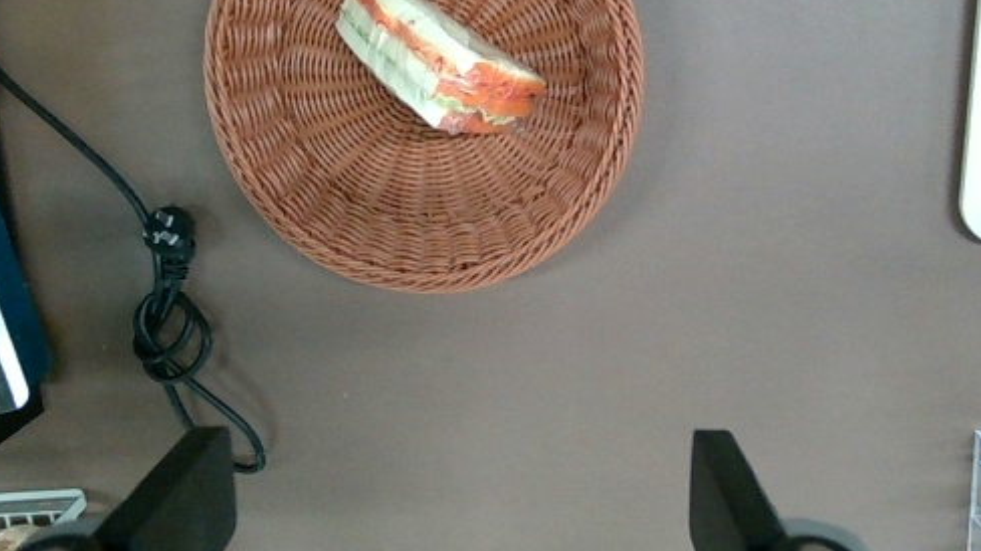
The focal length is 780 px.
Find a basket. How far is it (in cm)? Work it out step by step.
Location: (278, 139)
Endpoints: (206, 69), (642, 69)
Size in pixels = 642 - 206 = 436 px
Actual size ≈ 29.1 cm
Distance from the camera = focal length × actual size / size in pixels = 780 × 29.1 / 436 = 52.1 cm
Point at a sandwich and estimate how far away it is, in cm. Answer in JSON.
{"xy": [437, 55], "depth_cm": 45.2}
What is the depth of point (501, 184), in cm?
57.0
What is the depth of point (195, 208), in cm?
59.8
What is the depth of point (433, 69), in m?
0.449
